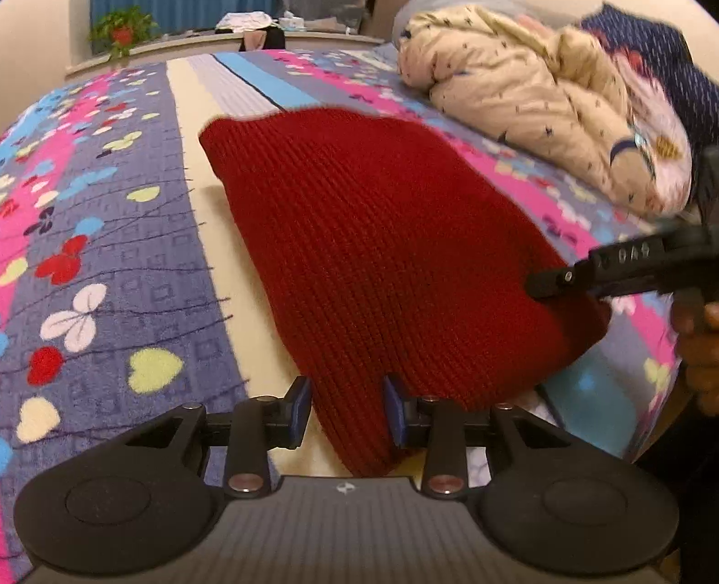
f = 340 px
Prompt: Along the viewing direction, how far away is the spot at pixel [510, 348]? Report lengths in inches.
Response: 7 inches

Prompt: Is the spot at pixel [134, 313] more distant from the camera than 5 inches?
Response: yes

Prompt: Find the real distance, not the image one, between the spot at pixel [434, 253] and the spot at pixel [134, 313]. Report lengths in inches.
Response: 8 inches

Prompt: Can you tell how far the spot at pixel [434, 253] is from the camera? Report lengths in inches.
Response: 8 inches

